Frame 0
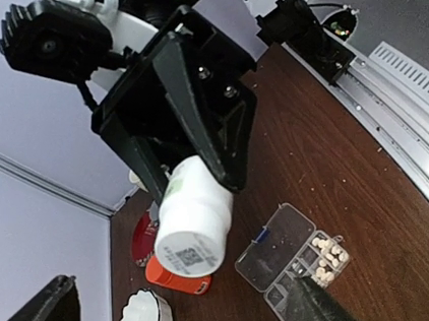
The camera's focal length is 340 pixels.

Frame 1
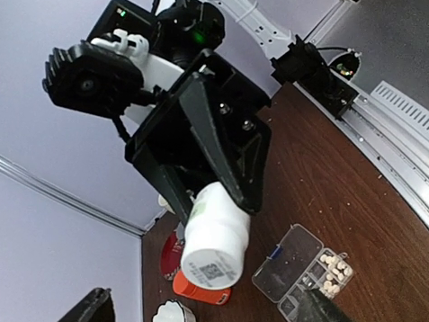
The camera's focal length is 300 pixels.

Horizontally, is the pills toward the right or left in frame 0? Right
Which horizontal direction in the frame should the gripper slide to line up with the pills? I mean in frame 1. Right
